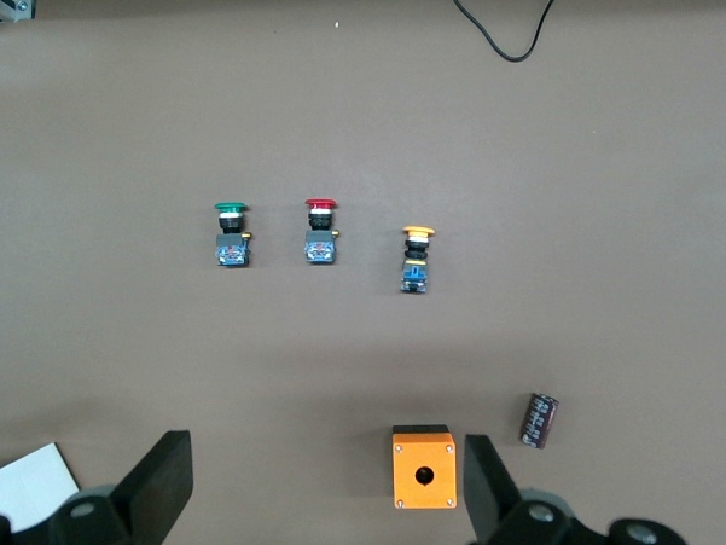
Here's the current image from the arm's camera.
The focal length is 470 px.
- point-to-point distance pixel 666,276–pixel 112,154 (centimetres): 72.8
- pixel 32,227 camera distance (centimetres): 61.8
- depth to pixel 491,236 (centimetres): 59.1
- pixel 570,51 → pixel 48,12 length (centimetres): 67.5
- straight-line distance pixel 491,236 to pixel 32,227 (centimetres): 60.4
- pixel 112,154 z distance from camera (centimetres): 61.1
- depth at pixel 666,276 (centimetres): 58.2
